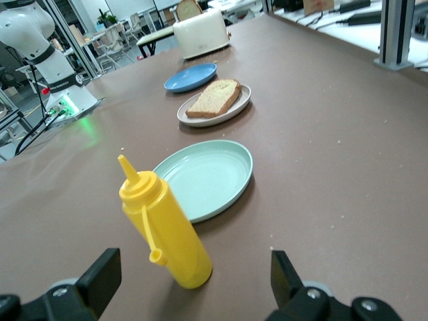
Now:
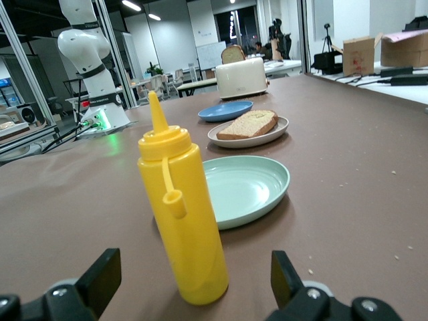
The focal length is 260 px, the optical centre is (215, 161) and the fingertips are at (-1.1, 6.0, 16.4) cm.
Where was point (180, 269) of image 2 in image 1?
[173, 270]
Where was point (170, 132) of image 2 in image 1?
[143, 183]
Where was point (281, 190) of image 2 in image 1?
[247, 176]
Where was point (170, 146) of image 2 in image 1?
[145, 196]
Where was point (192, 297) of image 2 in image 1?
[187, 285]
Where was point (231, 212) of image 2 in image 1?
[207, 203]
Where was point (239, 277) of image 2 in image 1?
[220, 260]
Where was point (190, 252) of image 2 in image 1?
[178, 258]
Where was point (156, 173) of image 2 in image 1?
[138, 219]
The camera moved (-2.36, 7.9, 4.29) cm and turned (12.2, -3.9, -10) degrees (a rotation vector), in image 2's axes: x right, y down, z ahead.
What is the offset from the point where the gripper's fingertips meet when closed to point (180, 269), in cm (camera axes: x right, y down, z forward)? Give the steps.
Match in image 1: (173, 270)
Lens distortion: small
With the camera's turn undone = (173, 270) rotated by (-12.2, 3.9, 10) degrees = (162, 332)
Disparity in y = 332 − 269 = 63 px
Pixels from centre = 332 − 161 = 171 px
Depth = (focal length × move down − pixels from centre × move ahead) ÷ disparity = (260 × 7.9 − 171 × 4.29) ÷ 63 = (2054 − 733.59) ÷ 63 = 1320.41 ÷ 63 = 21.0 cm
Right of the camera = (x − centre x) × depth ÷ focal length = (180 − 215) × 21.0 ÷ 260 = -2.8 cm
Down from the camera = (y − centre y) × depth ÷ focal length = (269 − 161) × 21.0 ÷ 260 = 8.7 cm
From the fingertips = (right, down, depth) − fingertips = (-2.8, 8.7, 21.0) − (-1.1, 6.0, 16.4) = (-1.7, 2.7, 4.6) cm
Between the fingers? no
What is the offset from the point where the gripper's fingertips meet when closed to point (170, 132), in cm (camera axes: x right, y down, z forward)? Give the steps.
Match in image 1: (143, 183)
Lens distortion: small
With the camera's turn undone = (143, 183) rotated by (-12.2, 3.9, 10) degrees = (152, 228)
Disparity in y = 228 − 132 = 96 px
Pixels from centre = 228 − 161 = 67 px
Depth = (focal length × move down − pixels from centre × move ahead) ÷ disparity = (260 × 7.9 − 67 × 4.29) ÷ 96 = (2054 − 287.43) ÷ 96 = 1766.57 ÷ 96 = 18.4 cm
Right of the camera = (x − centre x) × depth ÷ focal length = (170 − 215) × 18.4 ÷ 260 = -3.2 cm
Down from the camera = (y − centre y) × depth ÷ focal length = (132 − 161) × 18.4 ÷ 260 = -2.1 cm
From the fingertips = (right, down, depth) − fingertips = (-3.2, -2.1, 18.4) − (-1.1, 6.0, 16.4) = (-2.1, -8.1, 2.0) cm
Between the fingers? no
